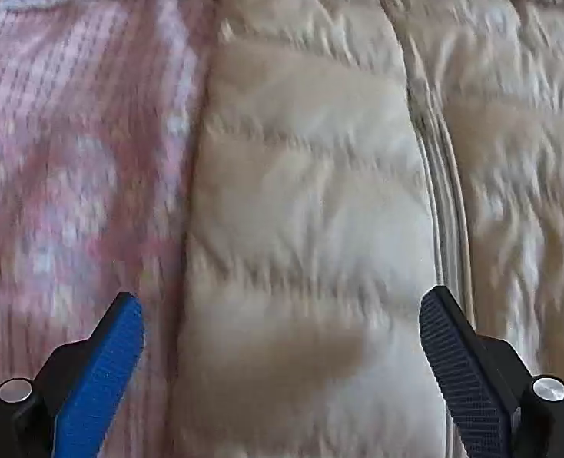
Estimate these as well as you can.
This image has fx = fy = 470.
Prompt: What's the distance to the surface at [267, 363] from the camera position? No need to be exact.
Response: The surface at [267, 363] sits about 13 cm away.

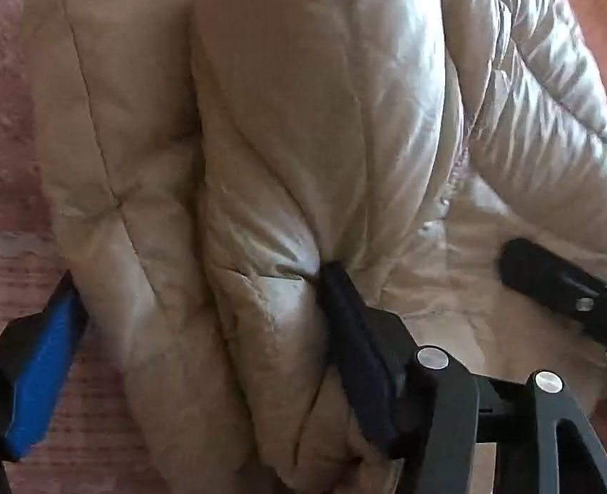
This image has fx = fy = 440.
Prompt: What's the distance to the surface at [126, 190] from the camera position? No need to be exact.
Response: The surface at [126, 190] sits about 9 cm away.

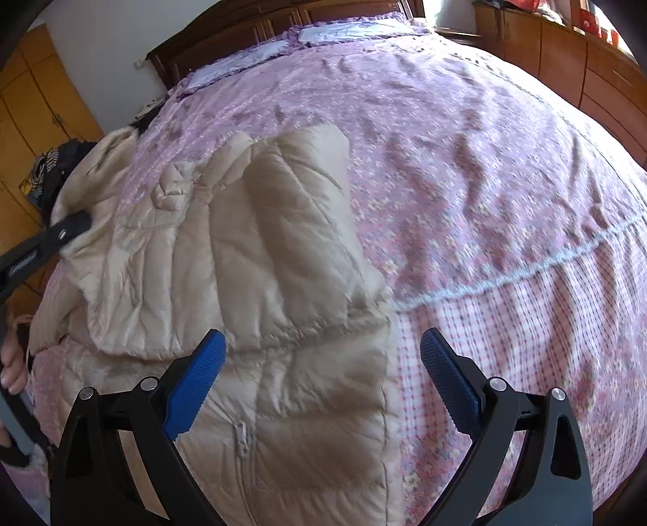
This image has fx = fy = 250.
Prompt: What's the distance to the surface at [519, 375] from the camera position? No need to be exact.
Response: The surface at [519, 375] sits about 11 cm away.

